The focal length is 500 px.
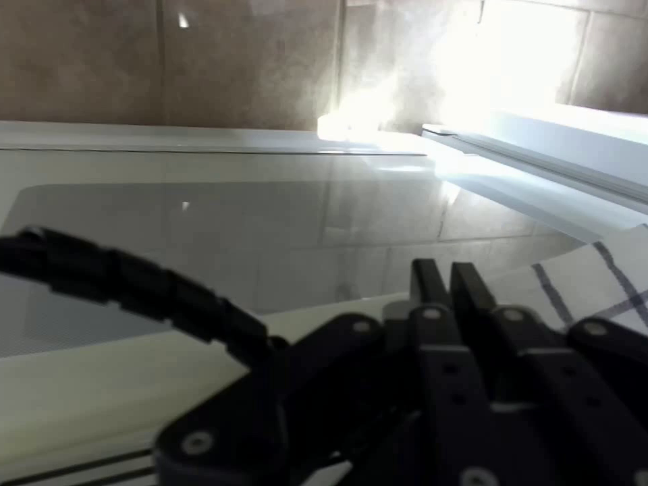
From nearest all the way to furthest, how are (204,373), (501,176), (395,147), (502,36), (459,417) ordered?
(459,417) → (204,373) → (501,176) → (395,147) → (502,36)

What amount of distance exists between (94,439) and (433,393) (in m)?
0.09

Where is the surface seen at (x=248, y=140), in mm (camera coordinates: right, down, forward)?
(-115, -156, 763)

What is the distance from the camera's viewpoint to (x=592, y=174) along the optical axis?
2.081 ft

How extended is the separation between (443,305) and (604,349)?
4.1 centimetres

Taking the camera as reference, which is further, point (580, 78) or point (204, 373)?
point (580, 78)

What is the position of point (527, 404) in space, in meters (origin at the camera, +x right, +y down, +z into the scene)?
(0.042, 0.033, 0.100)

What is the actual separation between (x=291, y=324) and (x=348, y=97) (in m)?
0.82

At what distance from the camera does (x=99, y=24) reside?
733 mm

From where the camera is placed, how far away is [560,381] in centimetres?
9.2

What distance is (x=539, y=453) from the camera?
83mm

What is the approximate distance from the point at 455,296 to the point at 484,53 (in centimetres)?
98.3

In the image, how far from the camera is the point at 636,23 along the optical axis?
1.13 metres

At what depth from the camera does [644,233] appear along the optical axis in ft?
0.71

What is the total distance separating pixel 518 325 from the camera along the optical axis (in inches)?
4.78

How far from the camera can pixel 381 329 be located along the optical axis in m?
0.12

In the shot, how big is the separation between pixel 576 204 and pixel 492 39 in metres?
0.57

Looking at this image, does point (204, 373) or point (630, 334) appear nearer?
point (630, 334)

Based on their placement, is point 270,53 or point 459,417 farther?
point 270,53

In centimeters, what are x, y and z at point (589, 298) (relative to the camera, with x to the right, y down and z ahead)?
(10.5, 2.2, 19.0)

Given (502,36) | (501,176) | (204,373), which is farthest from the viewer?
(502,36)

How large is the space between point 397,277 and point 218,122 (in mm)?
589

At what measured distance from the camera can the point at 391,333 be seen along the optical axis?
128 mm
